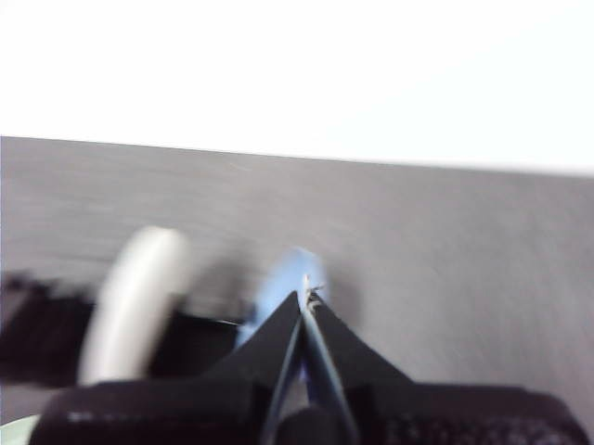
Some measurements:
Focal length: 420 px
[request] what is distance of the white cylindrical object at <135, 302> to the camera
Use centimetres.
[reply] 38.6 centimeters
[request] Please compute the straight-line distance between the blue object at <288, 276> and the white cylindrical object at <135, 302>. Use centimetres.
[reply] 18.9 centimeters
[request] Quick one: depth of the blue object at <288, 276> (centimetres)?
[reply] 51.9 centimeters
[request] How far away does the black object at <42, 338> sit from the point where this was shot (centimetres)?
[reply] 50.7 centimeters
